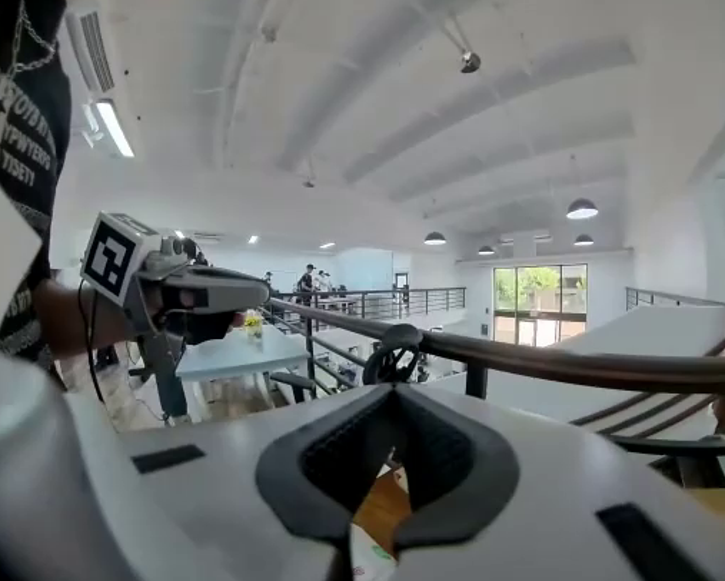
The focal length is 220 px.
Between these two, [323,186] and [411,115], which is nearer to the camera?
[411,115]

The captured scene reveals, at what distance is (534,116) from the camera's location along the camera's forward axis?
6.480 ft

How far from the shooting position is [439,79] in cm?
184.3

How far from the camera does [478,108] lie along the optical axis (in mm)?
2090

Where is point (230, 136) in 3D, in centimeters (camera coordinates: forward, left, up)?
(255.9, 200.5, 216.3)

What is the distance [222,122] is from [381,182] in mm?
3438

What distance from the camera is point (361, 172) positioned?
13.867ft

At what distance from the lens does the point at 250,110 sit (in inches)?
90.73

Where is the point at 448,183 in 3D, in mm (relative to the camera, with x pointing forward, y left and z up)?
(4107, -1812, 2320)

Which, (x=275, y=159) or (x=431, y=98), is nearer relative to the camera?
(x=431, y=98)

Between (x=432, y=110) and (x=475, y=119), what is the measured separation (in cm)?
67.6

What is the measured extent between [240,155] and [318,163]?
1.494 meters

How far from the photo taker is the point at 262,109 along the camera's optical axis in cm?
233.1

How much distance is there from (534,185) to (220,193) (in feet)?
21.294

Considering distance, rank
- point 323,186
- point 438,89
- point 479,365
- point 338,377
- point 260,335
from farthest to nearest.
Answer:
point 323,186
point 438,89
point 260,335
point 338,377
point 479,365

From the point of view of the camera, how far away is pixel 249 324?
72.39 inches

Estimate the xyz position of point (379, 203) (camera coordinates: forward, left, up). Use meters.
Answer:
(5.133, -0.389, 2.155)

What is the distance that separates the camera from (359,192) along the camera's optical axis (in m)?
4.903

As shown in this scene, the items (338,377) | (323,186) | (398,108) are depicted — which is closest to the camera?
(338,377)

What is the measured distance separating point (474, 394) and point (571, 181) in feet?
17.288

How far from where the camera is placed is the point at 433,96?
2.156 metres

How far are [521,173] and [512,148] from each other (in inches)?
30.71
